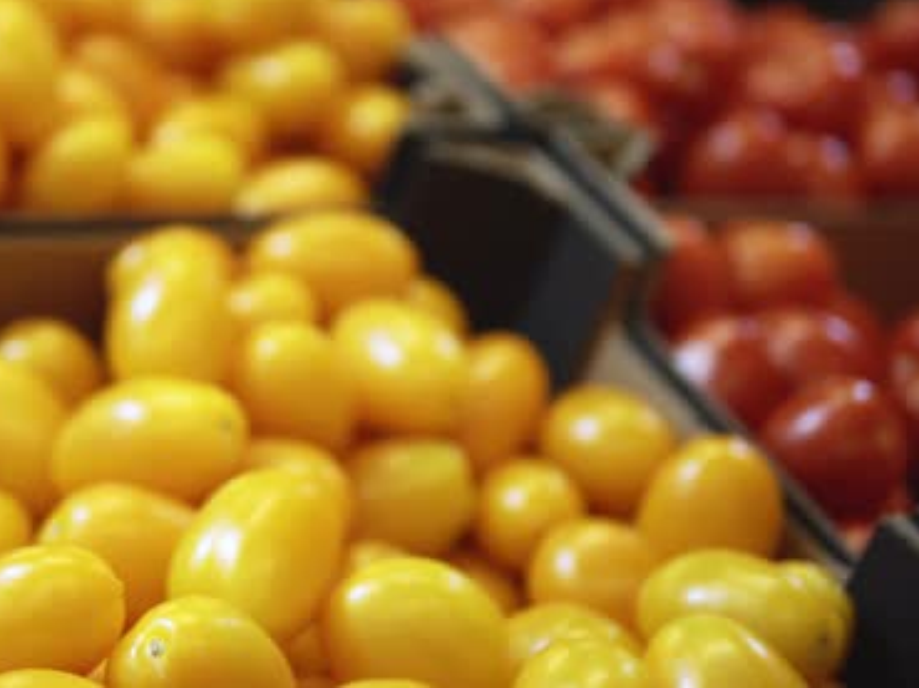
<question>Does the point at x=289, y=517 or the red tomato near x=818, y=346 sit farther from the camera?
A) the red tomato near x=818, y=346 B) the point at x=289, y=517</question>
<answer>A)</answer>
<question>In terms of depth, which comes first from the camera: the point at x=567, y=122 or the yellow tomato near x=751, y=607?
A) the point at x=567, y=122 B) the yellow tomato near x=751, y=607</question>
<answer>B)</answer>
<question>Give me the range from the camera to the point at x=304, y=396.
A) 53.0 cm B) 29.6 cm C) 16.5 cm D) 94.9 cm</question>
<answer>A)</answer>
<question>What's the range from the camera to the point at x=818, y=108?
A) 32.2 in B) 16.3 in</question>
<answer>A)</answer>
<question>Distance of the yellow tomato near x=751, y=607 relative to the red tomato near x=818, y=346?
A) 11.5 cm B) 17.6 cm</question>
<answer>B)</answer>
